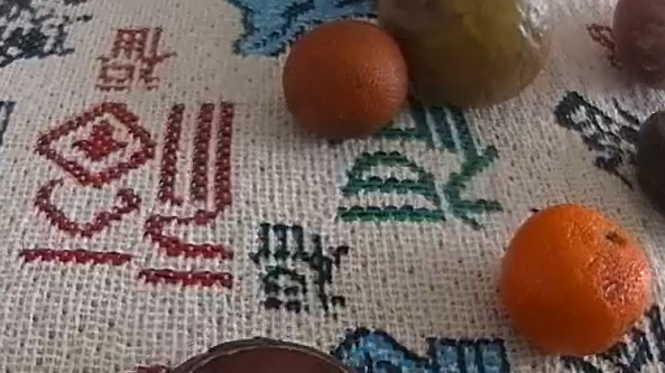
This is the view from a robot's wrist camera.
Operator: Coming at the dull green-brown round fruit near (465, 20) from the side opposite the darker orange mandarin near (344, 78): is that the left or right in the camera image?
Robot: Right.
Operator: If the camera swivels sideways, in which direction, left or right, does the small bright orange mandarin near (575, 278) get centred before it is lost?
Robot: Right.
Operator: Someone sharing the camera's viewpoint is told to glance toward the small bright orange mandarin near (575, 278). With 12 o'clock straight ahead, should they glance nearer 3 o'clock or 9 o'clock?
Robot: 3 o'clock.
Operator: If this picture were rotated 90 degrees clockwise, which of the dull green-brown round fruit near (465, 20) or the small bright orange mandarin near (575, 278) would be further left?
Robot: The small bright orange mandarin.
